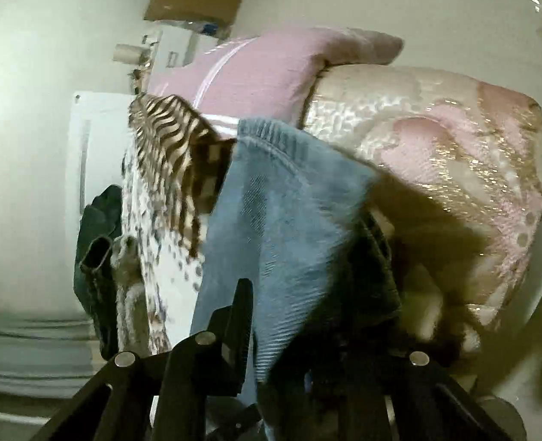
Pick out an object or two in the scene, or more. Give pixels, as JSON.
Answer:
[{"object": "pink pillow", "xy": [254, 69]}, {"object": "striped brown blanket", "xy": [173, 142]}, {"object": "pants", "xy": [284, 220]}]

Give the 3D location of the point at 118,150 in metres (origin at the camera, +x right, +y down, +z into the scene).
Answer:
(-1.018, -0.465, 1.512)

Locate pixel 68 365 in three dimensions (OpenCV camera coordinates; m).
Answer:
(-1.512, 1.090, 1.303)

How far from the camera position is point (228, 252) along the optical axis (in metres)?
0.134

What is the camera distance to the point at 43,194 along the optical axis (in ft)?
4.541

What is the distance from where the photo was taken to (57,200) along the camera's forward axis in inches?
57.86

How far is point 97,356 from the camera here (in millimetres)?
1540

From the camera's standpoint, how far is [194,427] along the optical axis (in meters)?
0.046

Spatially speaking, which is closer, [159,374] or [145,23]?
[159,374]

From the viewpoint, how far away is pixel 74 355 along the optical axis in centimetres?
143.4

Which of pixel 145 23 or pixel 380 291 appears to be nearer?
pixel 380 291

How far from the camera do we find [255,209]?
12.0 centimetres

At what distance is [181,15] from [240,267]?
5.613 feet

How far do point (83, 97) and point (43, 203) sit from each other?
2.706 feet

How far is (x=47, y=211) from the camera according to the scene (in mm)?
1443

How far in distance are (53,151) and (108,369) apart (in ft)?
6.574

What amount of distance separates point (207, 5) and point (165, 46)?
38.5cm

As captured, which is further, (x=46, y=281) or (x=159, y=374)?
(x=46, y=281)
